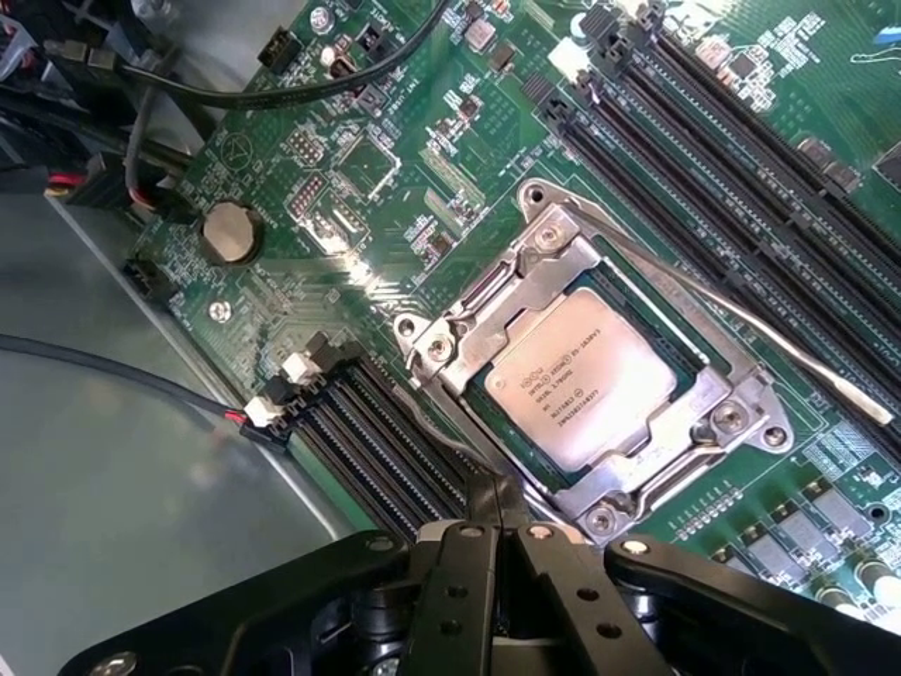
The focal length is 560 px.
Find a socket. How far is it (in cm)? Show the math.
Pixel: (597, 402)
Opposite edges: (515, 463), (682, 287)
Span in the image = √((682 − 515)² + (463 − 287)²) = 243 px
Physical span ≈ 6.9 cm
Depth = focal length × physical span / span in the image = 560 × 6.9 / 243 = 15.9 cm
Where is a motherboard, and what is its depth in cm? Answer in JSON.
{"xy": [423, 182], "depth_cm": 17.1}
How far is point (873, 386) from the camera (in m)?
0.140
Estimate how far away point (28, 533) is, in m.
0.116
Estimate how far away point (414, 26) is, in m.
0.166
